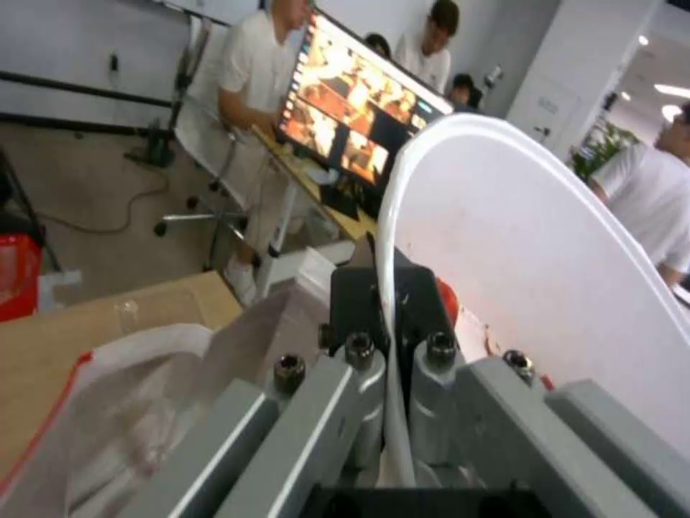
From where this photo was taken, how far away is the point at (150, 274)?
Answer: 1.92 m
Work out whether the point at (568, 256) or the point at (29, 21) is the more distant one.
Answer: the point at (29, 21)
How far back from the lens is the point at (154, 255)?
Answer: 2.03 m
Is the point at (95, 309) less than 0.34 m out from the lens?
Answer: no
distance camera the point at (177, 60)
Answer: 2.76 m
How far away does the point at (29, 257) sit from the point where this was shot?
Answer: 1.27 m
